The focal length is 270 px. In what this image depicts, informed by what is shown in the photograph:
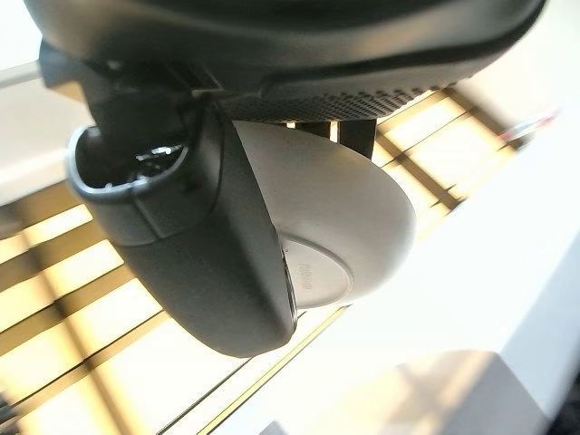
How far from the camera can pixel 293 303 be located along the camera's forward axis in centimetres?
10.3

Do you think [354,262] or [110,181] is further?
[354,262]

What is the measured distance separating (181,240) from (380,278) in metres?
0.086

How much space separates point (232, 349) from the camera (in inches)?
3.72

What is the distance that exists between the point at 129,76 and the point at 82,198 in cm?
2.8

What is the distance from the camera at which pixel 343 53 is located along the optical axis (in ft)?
0.169

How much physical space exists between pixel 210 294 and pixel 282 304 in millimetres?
25

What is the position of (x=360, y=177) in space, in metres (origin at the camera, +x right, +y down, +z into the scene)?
(0.027, -0.019, 0.106)

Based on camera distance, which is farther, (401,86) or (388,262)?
(388,262)

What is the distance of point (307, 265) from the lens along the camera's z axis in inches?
4.55

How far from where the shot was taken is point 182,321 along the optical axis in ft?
0.272

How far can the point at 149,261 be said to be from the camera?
0.068m

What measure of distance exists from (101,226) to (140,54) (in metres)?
0.038

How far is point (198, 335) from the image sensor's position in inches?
3.49

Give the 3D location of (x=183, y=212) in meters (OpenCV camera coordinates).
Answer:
(-0.023, -0.003, 0.061)

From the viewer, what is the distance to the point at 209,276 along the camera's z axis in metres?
0.072

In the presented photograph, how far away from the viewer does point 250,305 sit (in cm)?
8.1

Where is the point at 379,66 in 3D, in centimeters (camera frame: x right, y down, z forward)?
(1.8, -3.2, 5.5)

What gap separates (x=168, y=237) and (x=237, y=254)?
0.66 inches

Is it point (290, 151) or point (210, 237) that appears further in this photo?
point (290, 151)

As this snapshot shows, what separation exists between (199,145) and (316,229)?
0.062m
